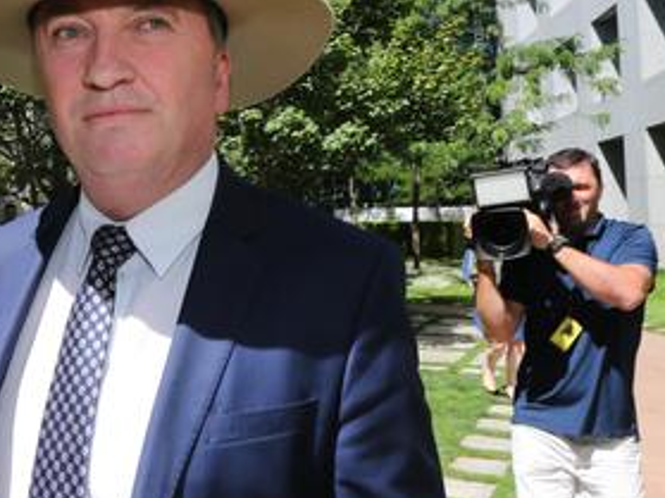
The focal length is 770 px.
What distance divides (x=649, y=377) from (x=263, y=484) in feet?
32.7

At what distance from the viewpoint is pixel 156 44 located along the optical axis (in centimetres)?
162

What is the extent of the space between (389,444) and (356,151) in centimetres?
1060

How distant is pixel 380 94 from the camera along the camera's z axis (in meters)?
11.9

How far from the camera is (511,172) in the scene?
3.50m

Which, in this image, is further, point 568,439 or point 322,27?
point 568,439

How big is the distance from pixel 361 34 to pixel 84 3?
1218 centimetres

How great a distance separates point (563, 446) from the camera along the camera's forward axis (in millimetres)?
3550

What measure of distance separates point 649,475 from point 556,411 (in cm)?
364

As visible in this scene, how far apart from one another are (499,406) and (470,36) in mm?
18337

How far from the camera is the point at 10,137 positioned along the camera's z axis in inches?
574

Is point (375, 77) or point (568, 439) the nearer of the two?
point (568, 439)

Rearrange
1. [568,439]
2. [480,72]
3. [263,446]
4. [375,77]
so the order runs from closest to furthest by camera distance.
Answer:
[263,446] < [568,439] < [375,77] < [480,72]

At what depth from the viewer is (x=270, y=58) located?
2.06 meters

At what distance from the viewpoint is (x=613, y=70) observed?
31153 millimetres

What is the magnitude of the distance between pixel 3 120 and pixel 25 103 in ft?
3.64

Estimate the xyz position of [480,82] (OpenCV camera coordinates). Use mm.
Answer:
(3775, -4431, 21289)

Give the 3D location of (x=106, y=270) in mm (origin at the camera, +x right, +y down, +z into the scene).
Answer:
(-504, 48, 1644)

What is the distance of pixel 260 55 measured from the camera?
205cm

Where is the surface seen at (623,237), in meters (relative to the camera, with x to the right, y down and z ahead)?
(1.28, -0.05, 3.74)

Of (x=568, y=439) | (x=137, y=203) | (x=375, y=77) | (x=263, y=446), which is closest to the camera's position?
(x=263, y=446)

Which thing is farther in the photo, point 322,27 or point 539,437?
point 539,437

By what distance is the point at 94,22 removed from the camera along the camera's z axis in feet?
5.27
